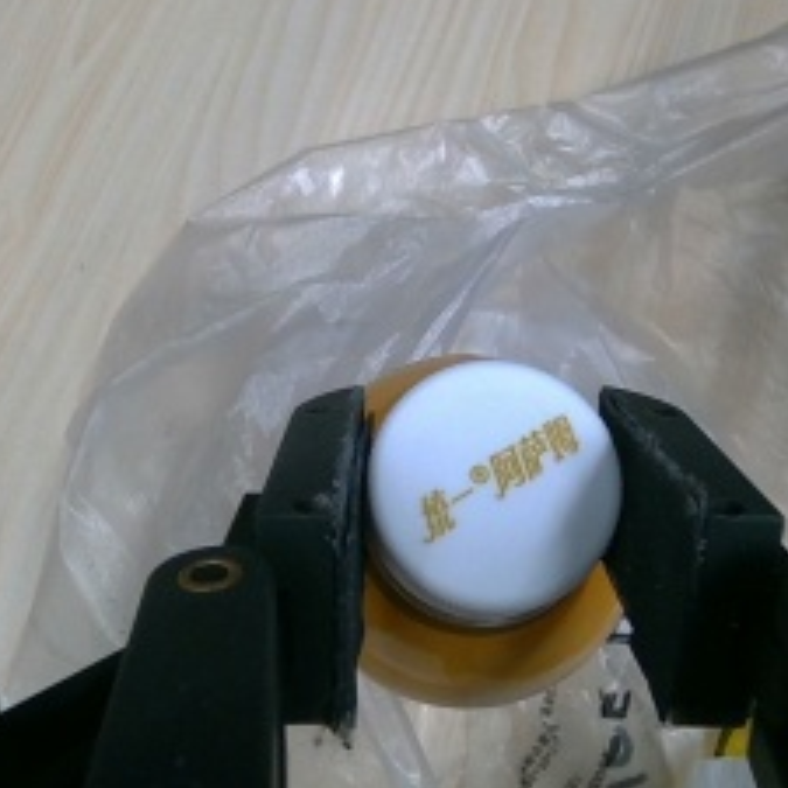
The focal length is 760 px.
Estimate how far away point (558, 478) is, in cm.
9.0
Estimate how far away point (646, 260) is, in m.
0.28
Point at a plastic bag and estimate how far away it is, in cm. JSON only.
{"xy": [593, 236], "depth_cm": 27.6}
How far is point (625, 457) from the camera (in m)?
0.09
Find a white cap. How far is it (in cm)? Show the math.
Location: (495, 481)
Endpoints: (493, 362), (493, 621)
Apparent size = 621 − 362 = 259 px
Real size ≈ 3.1 cm
Depth = focal length × real size ÷ apparent size = 760 × 3.1 ÷ 259 = 9.1 cm
